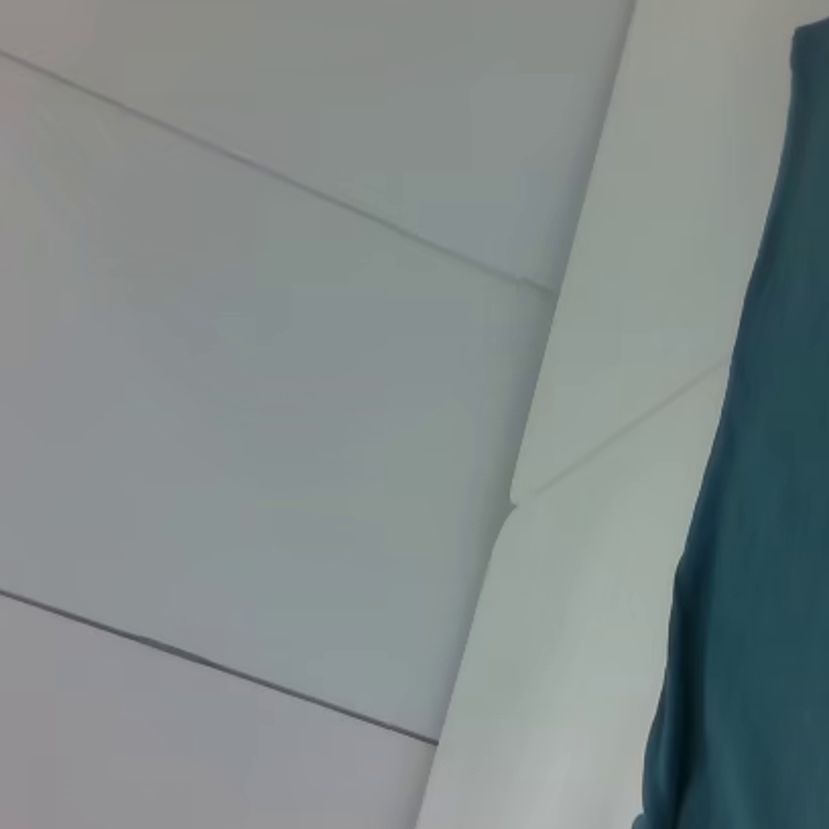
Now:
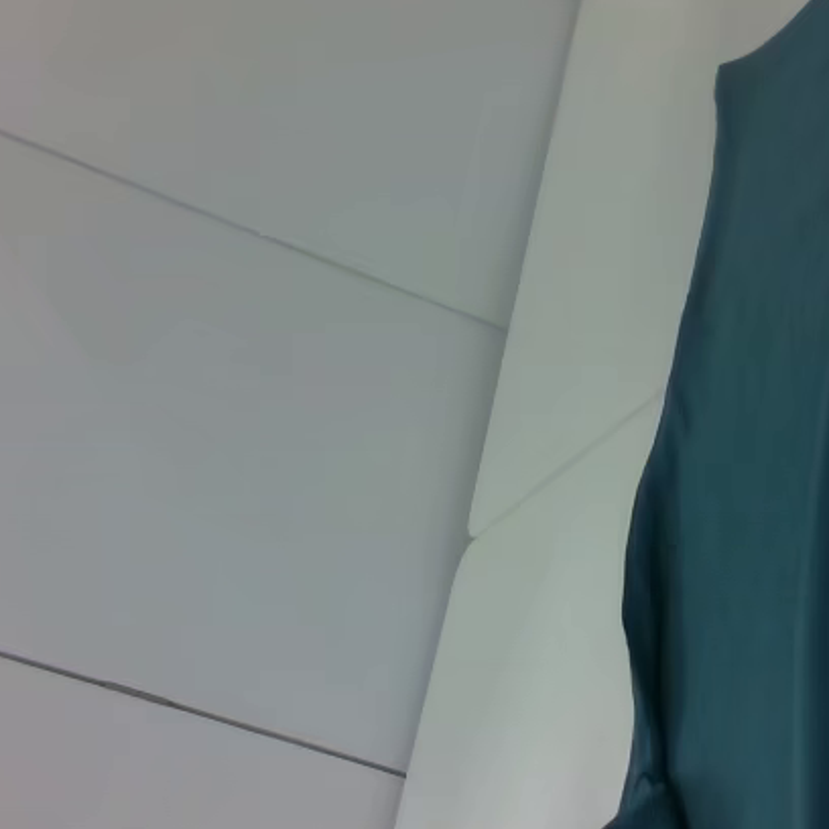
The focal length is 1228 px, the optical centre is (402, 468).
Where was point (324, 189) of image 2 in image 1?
[375, 147]
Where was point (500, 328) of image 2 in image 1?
[550, 294]
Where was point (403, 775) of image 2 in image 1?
[435, 742]
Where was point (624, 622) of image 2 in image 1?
[675, 600]
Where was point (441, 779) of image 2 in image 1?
[475, 749]
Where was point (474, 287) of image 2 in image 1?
[525, 252]
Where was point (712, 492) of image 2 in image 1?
[773, 470]
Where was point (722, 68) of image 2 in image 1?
[798, 30]
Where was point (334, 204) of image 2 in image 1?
[385, 162]
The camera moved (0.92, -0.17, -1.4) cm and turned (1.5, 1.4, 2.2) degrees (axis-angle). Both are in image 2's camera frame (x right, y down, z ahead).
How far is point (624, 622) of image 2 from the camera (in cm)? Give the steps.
Same point in image 1: (675, 600)
Lens distortion: small
Without the rotation = (675, 600) rotated by (-1.5, -1.4, -2.2) degrees = (650, 622)
Disparity in x = 650 - 624 = 26 px
Pixels from centre = 650 - 402 = 248 px
Depth = (focal length × move right - pixels from centre × move ahead) / disparity = (1228 × 0.92 - 248 × (-1.4)) / 26 = (1129.76 - (-347.2)) / 26 = 1476.96 / 26 = 56.8 cm
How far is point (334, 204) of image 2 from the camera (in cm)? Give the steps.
Same point in image 1: (385, 162)
Lens distortion: small
Without the rotation = (385, 162) rotated by (-1.5, -1.4, -2.2) degrees = (344, 197)
Disparity in x = 344 - 334 = 10 px
Pixels from centre = 344 - 402 = -58 px
Depth = (focal length × move right - pixels from centre × move ahead) / disparity = (1228 × 0.92 - (-58) × (-1.4)) / 10 = (1129.76 - 81.2) / 10 = 1048.56 / 10 = 104.9 cm
